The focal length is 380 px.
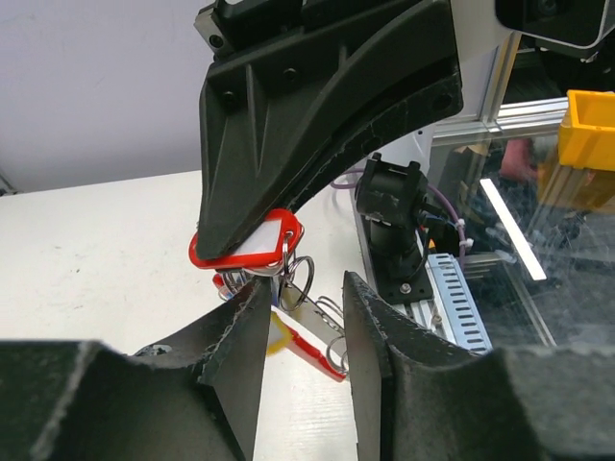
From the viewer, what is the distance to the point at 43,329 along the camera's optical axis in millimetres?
515

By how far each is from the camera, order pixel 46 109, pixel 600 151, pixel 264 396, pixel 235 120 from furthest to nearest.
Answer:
pixel 46 109 > pixel 600 151 > pixel 264 396 > pixel 235 120

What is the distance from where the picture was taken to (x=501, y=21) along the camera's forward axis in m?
0.144

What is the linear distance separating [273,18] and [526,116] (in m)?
0.733

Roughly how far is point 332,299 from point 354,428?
6.33 inches

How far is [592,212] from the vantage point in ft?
1.806

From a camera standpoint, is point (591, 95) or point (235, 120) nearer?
point (235, 120)

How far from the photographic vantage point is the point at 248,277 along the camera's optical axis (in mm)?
140

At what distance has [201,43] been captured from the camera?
1.988ft

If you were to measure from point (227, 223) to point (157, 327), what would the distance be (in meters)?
0.420

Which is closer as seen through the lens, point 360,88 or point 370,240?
point 360,88

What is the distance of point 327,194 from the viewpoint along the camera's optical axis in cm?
64.0

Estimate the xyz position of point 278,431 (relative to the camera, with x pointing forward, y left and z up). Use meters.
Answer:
(0.396, 0.031, -0.209)

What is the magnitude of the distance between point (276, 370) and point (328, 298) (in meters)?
0.113

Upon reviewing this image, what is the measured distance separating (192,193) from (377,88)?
58.9 centimetres

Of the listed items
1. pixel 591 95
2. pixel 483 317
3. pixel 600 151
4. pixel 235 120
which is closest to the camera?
pixel 235 120

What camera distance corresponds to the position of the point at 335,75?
131 mm

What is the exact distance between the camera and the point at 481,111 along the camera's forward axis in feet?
2.388

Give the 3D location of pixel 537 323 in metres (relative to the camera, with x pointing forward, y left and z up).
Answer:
(0.445, -0.274, -0.106)

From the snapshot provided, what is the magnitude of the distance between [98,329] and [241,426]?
1.668 feet

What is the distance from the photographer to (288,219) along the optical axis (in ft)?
0.448

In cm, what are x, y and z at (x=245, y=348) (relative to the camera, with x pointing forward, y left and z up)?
(8.6, 1.4, -2.6)

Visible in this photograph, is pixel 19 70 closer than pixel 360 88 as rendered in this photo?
No
